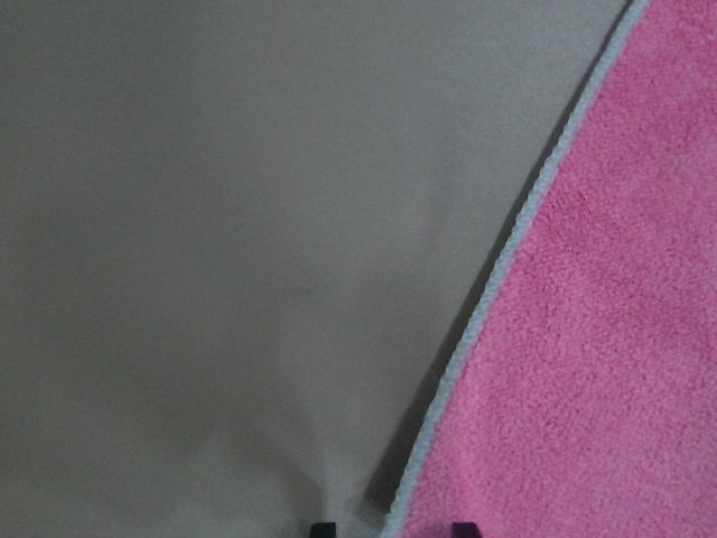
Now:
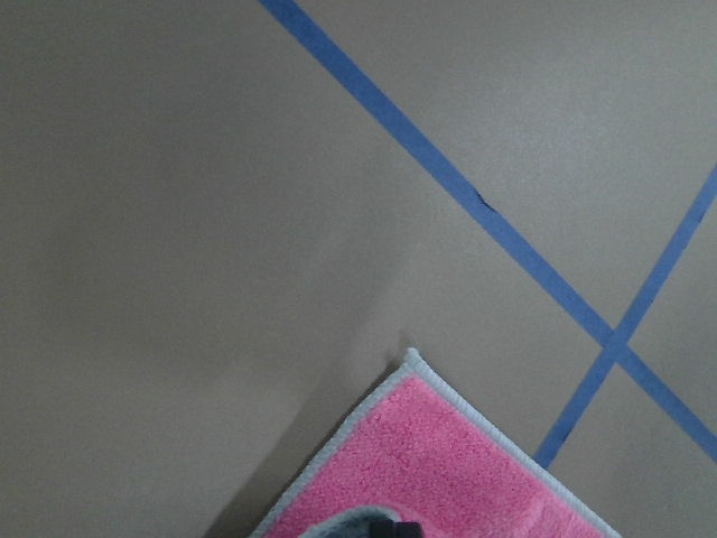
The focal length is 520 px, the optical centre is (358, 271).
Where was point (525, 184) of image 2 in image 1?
out of view
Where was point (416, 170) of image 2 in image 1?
out of view
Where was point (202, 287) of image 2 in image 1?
[301, 55]
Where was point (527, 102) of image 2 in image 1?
out of view
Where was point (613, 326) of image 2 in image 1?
out of view
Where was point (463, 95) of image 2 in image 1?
out of view
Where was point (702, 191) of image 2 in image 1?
out of view
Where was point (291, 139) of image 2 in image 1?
out of view
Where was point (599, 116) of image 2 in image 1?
out of view
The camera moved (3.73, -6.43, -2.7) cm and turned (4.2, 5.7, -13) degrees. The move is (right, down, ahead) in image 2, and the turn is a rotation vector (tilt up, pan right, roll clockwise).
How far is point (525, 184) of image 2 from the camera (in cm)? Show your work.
Match in image 1: out of view, so can't triangulate
Estimated depth ≈ 23.0 cm
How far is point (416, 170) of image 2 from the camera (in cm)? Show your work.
Match in image 1: out of view, so can't triangulate
Estimated depth ≈ 21.4 cm
